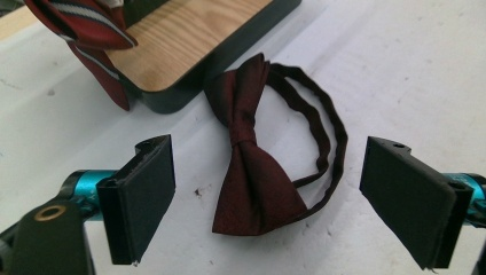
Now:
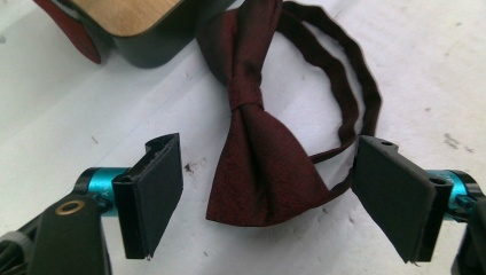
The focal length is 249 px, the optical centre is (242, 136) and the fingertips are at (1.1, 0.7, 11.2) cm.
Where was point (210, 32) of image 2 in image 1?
[215, 87]
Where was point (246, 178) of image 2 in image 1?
[243, 198]
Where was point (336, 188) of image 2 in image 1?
[315, 206]
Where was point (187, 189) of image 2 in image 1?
[196, 210]
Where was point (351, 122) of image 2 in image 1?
[325, 154]
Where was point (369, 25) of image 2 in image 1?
[339, 80]
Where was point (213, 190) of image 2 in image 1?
[218, 209]
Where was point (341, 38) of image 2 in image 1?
[316, 90]
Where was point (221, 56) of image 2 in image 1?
[224, 105]
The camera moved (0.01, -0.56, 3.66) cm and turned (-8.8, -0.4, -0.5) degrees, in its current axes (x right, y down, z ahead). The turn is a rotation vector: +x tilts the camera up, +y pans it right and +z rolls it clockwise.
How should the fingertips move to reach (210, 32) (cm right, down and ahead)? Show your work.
In image 1: (215, 87)
Lens distortion: small
With the camera's turn undone = (215, 87) rotated by (8.8, 0.4, 0.5) degrees = (216, 46)
Disparity in y = 46 - 32 = 14 px
Pixels from centre = 46 - 136 = -90 px
Depth = (focal length * move down - pixels from centre * move ahead) / disparity = (249 * (-0.56) - (-90) * 3.66) / 14 = (-139.44 - (-329.4)) / 14 = 189.96 / 14 = 13.6 cm
Right of the camera = (x - centre x) * depth / focal length = (210 - 242) * 13.6 / 249 = -1.7 cm
Down from the camera = (y - centre y) * depth / focal length = (32 - 136) * 13.6 / 249 = -5.7 cm
From the fingertips = (right, down, depth) - fingertips = (-1.7, -5.7, 13.6) - (1.1, 0.7, 11.2) = (-2.8, -6.4, 2.4) cm
Between the fingers? no
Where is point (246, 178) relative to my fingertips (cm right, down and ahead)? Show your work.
In image 1: (243, 198)
Lens distortion: small
With the camera's turn undone = (243, 198) rotated by (8.8, 0.4, 0.5) degrees = (244, 159)
Disparity in y = 159 - 178 = -19 px
Pixels from centre = 159 - 136 = 23 px
Depth = (focal length * move down - pixels from centre * move ahead) / disparity = (249 * (-0.56) - 23 * 3.66) / (-19) = (-139.44 - 84.18) / (-19) = -223.62 / (-19) = 11.8 cm
Right of the camera = (x - centre x) * depth / focal length = (246 - 242) * 11.8 / 249 = 0.2 cm
Down from the camera = (y - centre y) * depth / focal length = (178 - 136) * 11.8 / 249 = 2.0 cm
From the fingertips = (right, down, depth) - fingertips = (0.2, 2.0, 11.8) - (1.1, 0.7, 11.2) = (-0.9, 1.3, 0.6) cm
Between the fingers? maybe
